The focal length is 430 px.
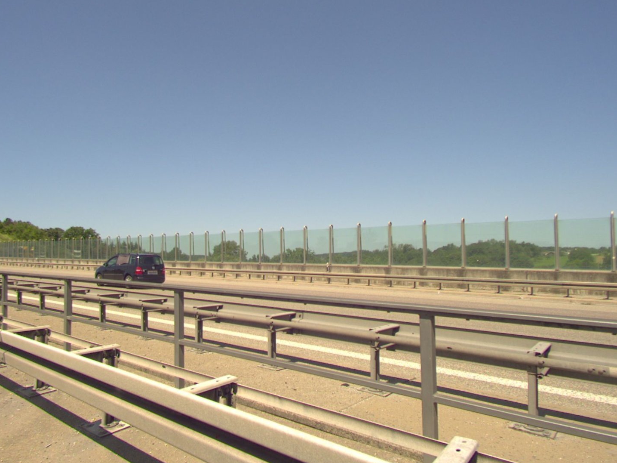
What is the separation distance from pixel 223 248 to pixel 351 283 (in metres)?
11.8

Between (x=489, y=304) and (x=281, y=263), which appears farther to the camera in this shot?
(x=281, y=263)

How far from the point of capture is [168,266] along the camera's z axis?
683 inches

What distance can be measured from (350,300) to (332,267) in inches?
441

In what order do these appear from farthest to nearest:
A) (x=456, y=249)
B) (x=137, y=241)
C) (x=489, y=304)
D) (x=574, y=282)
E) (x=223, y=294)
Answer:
(x=137, y=241) → (x=456, y=249) → (x=574, y=282) → (x=223, y=294) → (x=489, y=304)

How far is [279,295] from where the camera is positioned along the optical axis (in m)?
17.5

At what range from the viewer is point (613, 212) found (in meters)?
19.5

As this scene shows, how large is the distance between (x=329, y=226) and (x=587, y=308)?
14698mm

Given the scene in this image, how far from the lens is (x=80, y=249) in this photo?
4717 centimetres

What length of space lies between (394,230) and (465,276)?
4.53m

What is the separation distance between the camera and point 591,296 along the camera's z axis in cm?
1913

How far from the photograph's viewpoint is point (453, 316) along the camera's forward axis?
1184 cm

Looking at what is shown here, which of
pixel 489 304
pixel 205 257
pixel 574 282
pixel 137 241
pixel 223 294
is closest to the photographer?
pixel 489 304

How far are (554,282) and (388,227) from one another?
336 inches

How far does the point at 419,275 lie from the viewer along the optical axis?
23949 millimetres

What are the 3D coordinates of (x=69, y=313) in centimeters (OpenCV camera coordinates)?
(-540, 181, 915)

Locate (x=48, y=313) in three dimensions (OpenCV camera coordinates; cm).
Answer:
(-576, 177, 892)

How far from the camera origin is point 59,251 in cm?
5066

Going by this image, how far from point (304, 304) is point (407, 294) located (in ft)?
24.8

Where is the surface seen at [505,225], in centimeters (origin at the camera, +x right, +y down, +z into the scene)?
(935, -26, 2173)

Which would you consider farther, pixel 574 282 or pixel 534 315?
pixel 574 282

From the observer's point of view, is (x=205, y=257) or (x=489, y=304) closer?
(x=489, y=304)

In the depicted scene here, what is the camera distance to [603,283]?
726 inches
